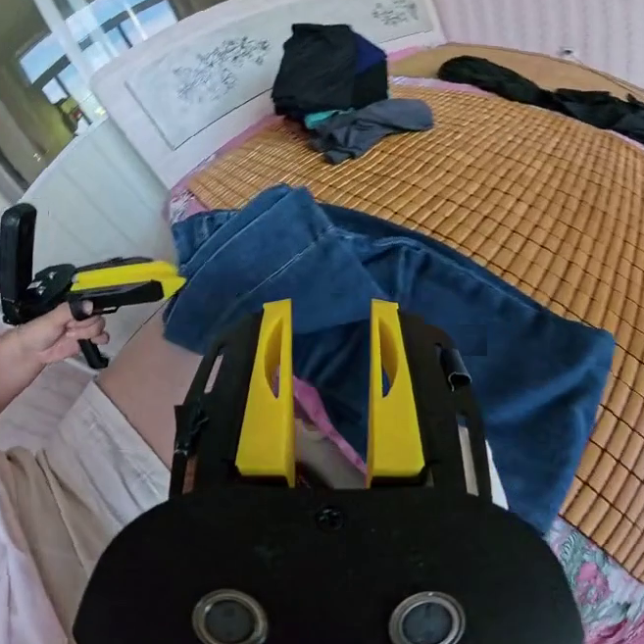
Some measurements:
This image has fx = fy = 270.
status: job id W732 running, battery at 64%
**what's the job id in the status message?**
the job id is W732.

**Give the depth of the bamboo mat at (546, 195) relative to the camera. Report lengths in millimetres. Roughly is fine.**
about 327 mm

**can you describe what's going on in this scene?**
a black gripper with yellow fingers is in front of a bed where some clothes are laid out, including a blue denim piece. a hand on the left holds another black and yellow gripper that's at the edge of the denim. more dark clothes sit farther back on the bed, near a white headboard with a floral design.

**Roughly how far is the spot at (484, 173) from the spot at (375, 134) in the actual scene in millimetres? Roughly is fine.**
about 264 mm

**Would the spot at (484, 173) be farther from the viewpoint than the spot at (170, 144)? (Y/N)**
N

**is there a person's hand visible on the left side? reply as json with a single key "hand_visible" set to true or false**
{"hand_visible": true}

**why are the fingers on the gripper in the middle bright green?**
they're actually yellow, not green.

**Say which is nearer to the lens: the spot at (442, 431) or the spot at (242, 122).**
the spot at (442, 431)

